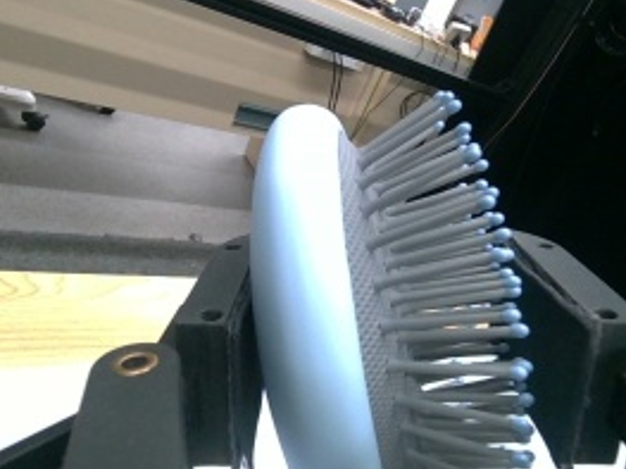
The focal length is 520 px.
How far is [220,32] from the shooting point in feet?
4.04

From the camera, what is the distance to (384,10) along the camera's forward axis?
1.46 metres

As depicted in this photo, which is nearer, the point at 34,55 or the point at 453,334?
the point at 453,334

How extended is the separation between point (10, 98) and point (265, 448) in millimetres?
1661

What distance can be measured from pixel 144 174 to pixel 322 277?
1.71 metres

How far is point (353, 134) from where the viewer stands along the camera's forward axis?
157.4 cm

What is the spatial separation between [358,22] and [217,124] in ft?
1.48

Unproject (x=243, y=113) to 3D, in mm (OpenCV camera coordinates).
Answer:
(-184, -326, 1402)

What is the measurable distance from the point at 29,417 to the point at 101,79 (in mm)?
1130

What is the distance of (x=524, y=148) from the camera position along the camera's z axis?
1.34 m

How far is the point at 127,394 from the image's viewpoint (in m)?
0.06

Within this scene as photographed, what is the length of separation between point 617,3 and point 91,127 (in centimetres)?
161.3

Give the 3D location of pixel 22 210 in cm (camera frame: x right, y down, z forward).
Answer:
(-73.1, -5.9, 132.1)

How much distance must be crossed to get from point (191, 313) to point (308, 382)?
0.02m

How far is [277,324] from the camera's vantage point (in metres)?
0.08

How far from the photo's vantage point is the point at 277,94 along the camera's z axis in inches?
54.90

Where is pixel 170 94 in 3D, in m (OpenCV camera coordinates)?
(-0.352, -0.347, 1.293)

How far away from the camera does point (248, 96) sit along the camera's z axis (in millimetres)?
1374

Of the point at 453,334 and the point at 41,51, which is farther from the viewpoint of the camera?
the point at 41,51

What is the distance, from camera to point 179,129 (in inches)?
81.46

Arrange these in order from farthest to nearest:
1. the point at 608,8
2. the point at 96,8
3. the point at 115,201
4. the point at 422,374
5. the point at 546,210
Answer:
the point at 115,201, the point at 546,210, the point at 608,8, the point at 96,8, the point at 422,374

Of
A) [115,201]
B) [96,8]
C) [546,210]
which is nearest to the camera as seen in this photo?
[96,8]

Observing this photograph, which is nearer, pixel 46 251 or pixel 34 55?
pixel 34 55
